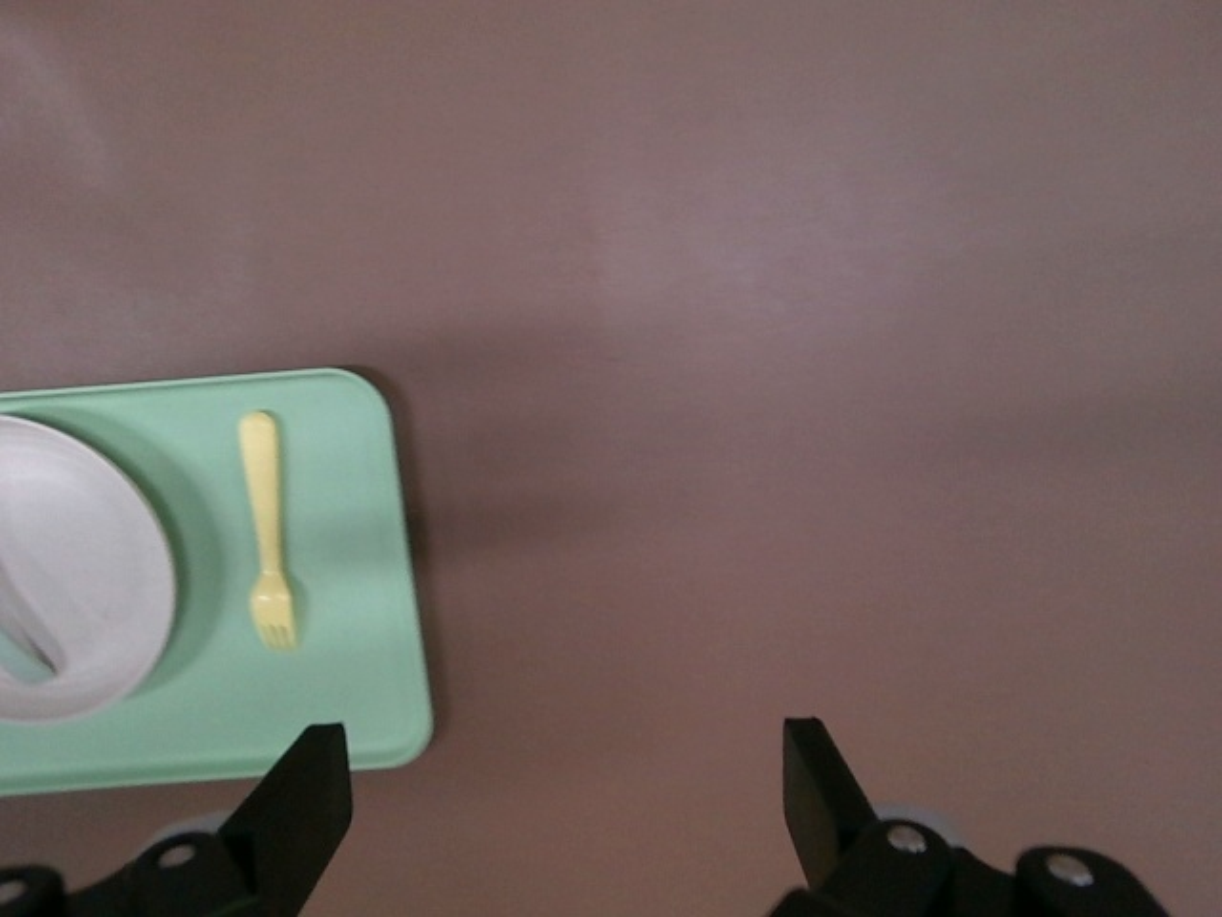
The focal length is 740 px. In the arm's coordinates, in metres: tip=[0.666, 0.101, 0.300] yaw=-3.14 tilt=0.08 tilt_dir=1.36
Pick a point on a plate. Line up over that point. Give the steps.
Plate: pixel (86, 562)
Going straight down, the gripper lands at: (601, 463)
Gap right in the picture ≈ -0.327 m
Gap up in the picture ≈ -0.058 m
Picture right, in the arm's axes = (cos(yaw), sin(yaw)) = (cos(-3.14), sin(-3.14)) = (-1.000, -0.002)
Picture up, in the arm's axes = (-sin(yaw), cos(yaw)) = (0.002, -1.000)
Move = gap right × picture right + gap up × picture up = -0.327 × (-1.000, -0.002) + (-0.058) × (0.002, -1.000) = (0.327, 0.059) m
New position = tip + move = (0.666, 0.101) + (0.327, 0.059) = (0.993, 0.160) m
Distance to move = √(0.327² + 0.059²) = 0.332 m
Already lined up (within 0.02 m)? 0.332 ≥ 0.02, so no
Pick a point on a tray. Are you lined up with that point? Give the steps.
Tray: pixel (222, 705)
Going straight down, the gripper lands at: (601, 463)
Gap right in the picture ≈ -0.254 m
Gap up in the picture ≈ -0.161 m
Picture right, in the arm's axes = (cos(yaw), sin(yaw)) = (cos(-3.14), sin(-3.14)) = (-1.000, -0.002)
Picture up, in the arm's axes = (-sin(yaw), cos(yaw)) = (0.002, -1.000)
Move = gap right × picture right + gap up × picture up = -0.254 × (-1.000, -0.002) + (-0.161) × (0.002, -1.000) = (0.254, 0.162) m
New position = tip + move = (0.666, 0.101) + (0.254, 0.162) = (0.920, 0.263) m
Distance to move = √(0.254² + 0.162²) = 0.301 m
Lined up (within 0.02 m)? 0.301 ≥ 0.02, so no
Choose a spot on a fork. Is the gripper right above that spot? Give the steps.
Fork: pixel (256, 430)
Going straight down, the gripper lands at: (601, 463)
Gap right in the picture ≈ -0.209 m
Gap up in the picture ≈ 0.024 m
Picture right, in the arm's axes = (cos(yaw), sin(yaw)) = (cos(-3.14), sin(-3.14)) = (-1.000, -0.002)
Picture up, in the arm's axes = (-sin(yaw), cos(yaw)) = (0.002, -1.000)
Move = gap right × picture right + gap up × picture up = -0.209 × (-1.000, -0.002) + 0.024 × (0.002, -1.000) = (0.209, -0.024) m
New position = tip + move = (0.666, 0.101) + (0.209, -0.024) = (0.875, 0.077) m
Distance to move = √(0.209² + (-0.024)²) = 0.210 m
Lined up (within 0.02 m)? 0.210 ≥ 0.02, so no
